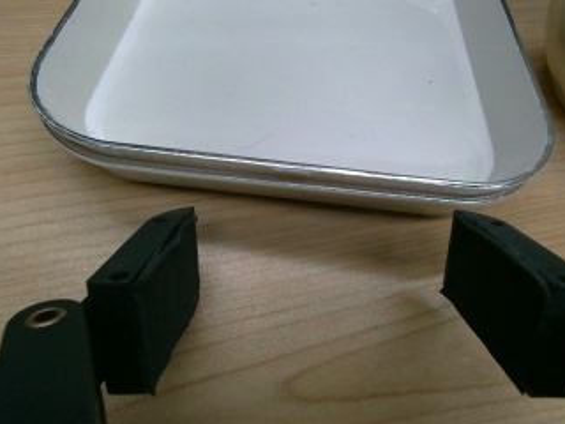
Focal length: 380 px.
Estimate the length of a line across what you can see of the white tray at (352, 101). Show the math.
Real size ~ 14.6 cm
Edge pixels: (36, 106), (544, 106)
Apparent size = 544 - 36 = 508 px
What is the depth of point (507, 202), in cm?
13.1
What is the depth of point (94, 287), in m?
0.062
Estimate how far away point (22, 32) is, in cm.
15.1
